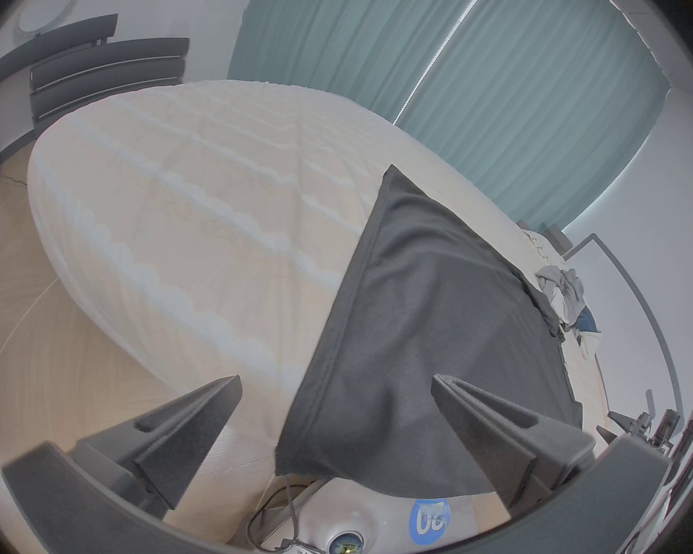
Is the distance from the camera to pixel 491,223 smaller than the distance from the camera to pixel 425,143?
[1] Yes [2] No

1

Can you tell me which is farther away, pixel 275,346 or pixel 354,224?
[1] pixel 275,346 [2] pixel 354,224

2

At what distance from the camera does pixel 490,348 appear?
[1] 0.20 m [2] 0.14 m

1

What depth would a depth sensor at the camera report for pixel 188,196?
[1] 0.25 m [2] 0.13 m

2

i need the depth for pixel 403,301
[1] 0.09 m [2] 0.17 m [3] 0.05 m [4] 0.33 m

2

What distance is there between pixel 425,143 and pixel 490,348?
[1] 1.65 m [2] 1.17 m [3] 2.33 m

1

